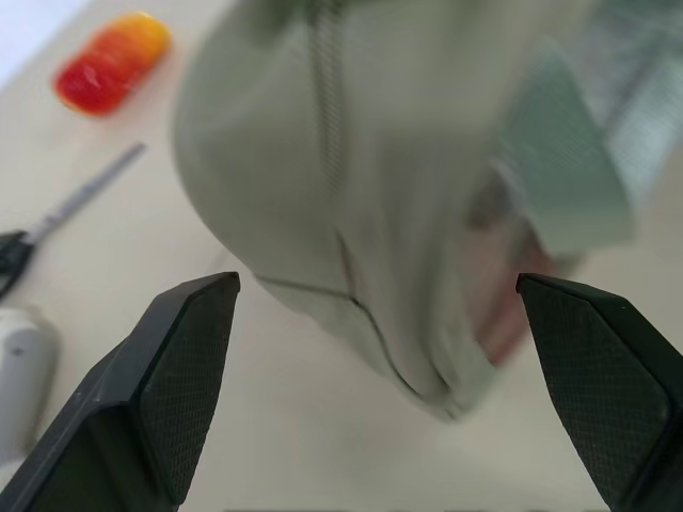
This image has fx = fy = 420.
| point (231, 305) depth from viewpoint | 0.100 m. |
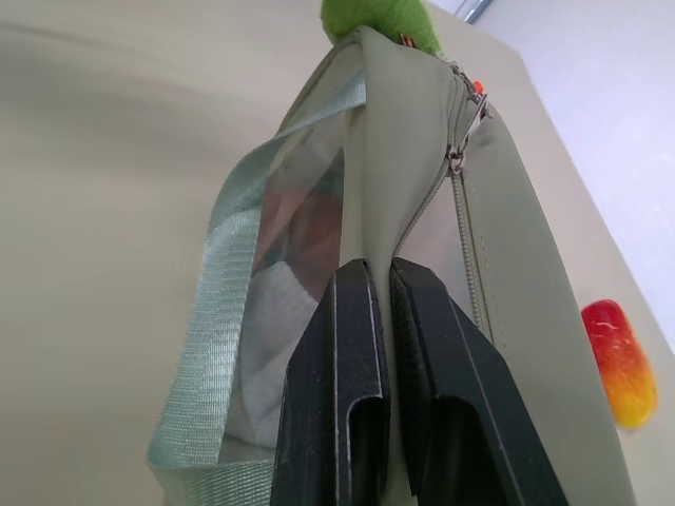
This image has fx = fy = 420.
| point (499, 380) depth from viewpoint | 0.062 m. |
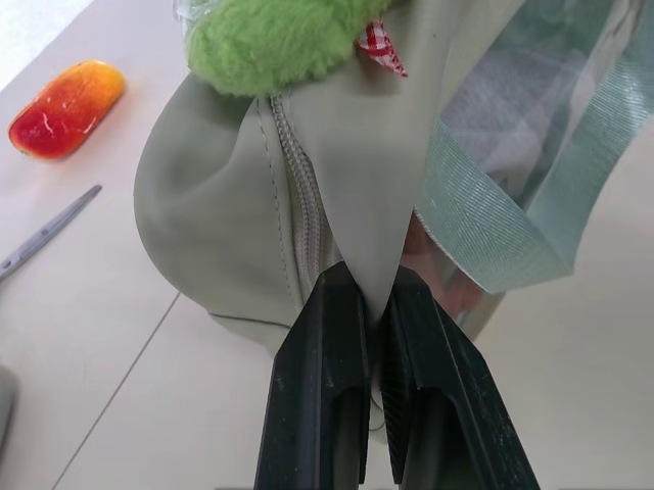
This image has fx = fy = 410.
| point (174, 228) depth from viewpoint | 0.112 m. |
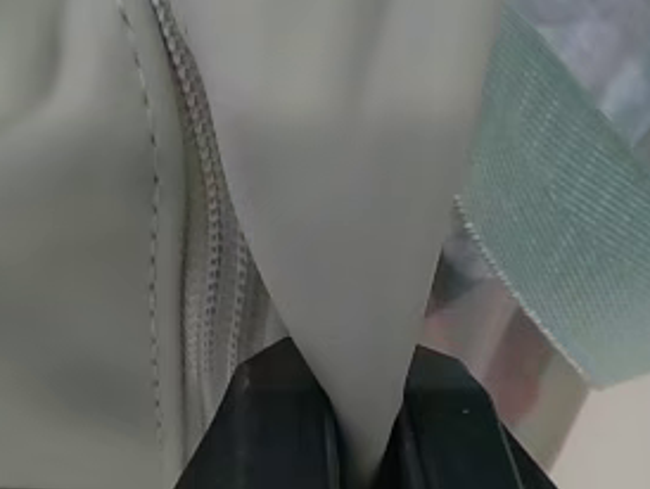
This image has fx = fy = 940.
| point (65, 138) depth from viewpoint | 0.098 m. |
